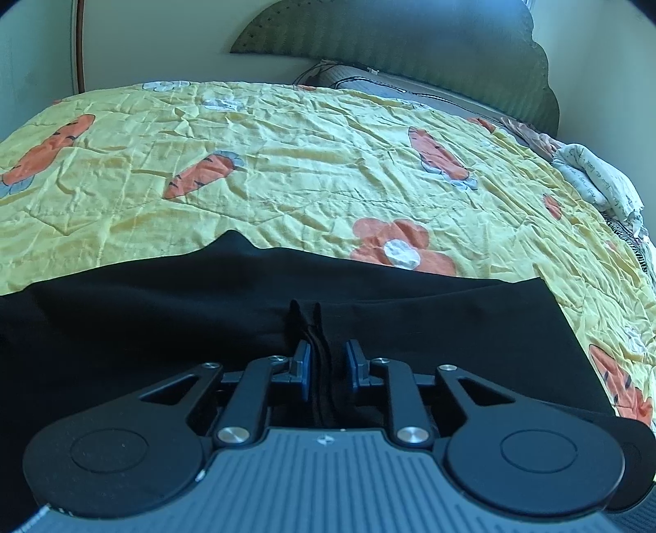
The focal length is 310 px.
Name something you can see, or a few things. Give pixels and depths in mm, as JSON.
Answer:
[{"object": "padded headboard", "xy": [410, 44], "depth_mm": 1094}, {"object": "yellow bedspread", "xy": [311, 171], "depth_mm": 323}, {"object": "dark pillow", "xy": [368, 79], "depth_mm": 940}]

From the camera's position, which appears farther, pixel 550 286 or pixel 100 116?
pixel 100 116

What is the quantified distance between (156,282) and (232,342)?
0.206ft

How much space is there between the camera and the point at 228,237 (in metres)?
0.21

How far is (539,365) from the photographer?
0.19 metres

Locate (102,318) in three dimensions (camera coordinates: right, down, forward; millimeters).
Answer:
(-122, 24, 135)

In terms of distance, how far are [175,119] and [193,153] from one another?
0.13m

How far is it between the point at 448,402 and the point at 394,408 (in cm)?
1.9

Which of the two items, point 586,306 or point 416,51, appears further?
point 416,51

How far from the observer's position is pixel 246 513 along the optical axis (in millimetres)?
39

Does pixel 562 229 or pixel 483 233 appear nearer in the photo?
pixel 483 233

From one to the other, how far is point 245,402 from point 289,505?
3.5cm

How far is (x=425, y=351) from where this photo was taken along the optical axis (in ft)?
0.60

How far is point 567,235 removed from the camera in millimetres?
382

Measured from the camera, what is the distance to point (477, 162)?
1.590 feet

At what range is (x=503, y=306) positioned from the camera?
0.22 meters

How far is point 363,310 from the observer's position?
7.41 inches

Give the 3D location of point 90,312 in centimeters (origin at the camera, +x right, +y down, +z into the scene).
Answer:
(-13.0, 2.1, 13.3)
